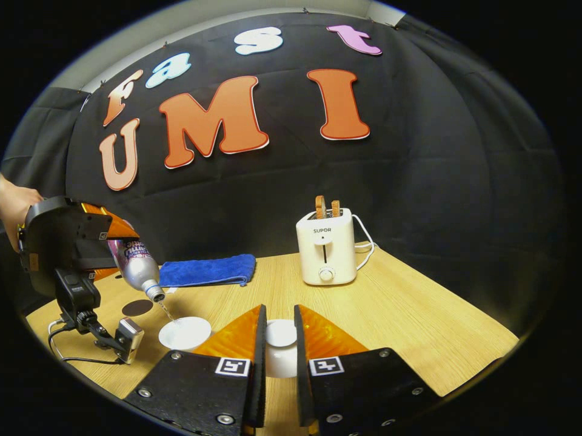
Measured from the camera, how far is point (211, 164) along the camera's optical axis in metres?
0.539

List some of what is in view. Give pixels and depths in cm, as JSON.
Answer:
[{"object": "open teacup", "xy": [185, 332], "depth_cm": 17.9}, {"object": "folded blue cloth", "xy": [207, 270], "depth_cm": 51.5}, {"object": "wooden table", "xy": [421, 327], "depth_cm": 18.1}, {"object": "dark round coaster", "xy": [137, 307], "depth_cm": 30.8}, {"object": "bottle", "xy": [136, 269], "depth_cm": 18.8}, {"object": "cream toaster", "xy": [325, 248], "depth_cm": 36.0}]

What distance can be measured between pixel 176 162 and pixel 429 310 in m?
0.768

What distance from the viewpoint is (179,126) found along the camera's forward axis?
1.644 feet

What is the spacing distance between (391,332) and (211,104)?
0.766 meters

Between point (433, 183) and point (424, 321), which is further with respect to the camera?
point (433, 183)

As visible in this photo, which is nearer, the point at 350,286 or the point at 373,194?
the point at 350,286

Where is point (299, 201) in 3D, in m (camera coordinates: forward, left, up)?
(0.571, -0.026, 0.056)

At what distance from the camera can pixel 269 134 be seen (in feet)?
1.690

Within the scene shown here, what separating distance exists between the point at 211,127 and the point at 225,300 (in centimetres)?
55.5

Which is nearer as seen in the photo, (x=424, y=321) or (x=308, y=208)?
(x=424, y=321)

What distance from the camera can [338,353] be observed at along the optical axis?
0.075 meters

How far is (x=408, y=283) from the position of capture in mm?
309

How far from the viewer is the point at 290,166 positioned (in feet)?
1.779

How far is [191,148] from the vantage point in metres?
0.525

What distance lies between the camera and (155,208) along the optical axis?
565 millimetres

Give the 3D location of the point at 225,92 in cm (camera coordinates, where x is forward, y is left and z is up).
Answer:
(47.2, 19.8, 46.3)

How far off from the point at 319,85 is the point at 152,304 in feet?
2.718
